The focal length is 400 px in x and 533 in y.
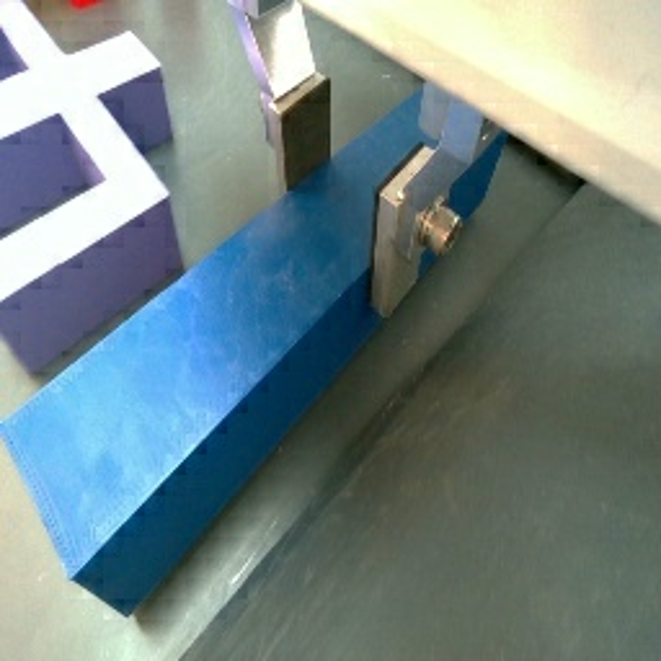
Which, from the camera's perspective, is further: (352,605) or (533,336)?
(533,336)

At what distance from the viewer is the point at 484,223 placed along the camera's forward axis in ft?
0.68

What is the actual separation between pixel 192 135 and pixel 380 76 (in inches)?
4.90

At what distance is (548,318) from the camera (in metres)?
0.14

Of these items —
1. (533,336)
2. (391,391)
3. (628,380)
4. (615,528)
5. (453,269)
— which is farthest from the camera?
(453,269)

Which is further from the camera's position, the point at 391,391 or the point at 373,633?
the point at 391,391

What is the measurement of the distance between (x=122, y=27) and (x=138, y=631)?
272 mm

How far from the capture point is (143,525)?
3.64 inches

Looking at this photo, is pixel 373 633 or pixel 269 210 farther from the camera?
pixel 269 210

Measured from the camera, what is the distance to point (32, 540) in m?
0.13

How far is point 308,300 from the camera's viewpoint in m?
0.12

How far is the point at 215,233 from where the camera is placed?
189 mm

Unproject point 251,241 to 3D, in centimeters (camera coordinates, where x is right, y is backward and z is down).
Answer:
(-2.3, -12.8, -2.1)

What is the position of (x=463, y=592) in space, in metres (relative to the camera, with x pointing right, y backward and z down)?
(0.029, -0.083, 0.041)

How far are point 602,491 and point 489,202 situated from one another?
0.504 feet

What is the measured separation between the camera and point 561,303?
0.465 feet

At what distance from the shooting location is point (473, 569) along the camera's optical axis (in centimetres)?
8.5

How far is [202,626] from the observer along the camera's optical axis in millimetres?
120

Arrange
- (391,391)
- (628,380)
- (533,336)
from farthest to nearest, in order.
(391,391)
(533,336)
(628,380)

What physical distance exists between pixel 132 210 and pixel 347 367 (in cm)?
9.3

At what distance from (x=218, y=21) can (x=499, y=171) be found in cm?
20.1

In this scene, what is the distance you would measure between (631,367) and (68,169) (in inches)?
8.86

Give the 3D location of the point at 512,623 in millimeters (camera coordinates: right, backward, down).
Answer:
(35, -74, 41)
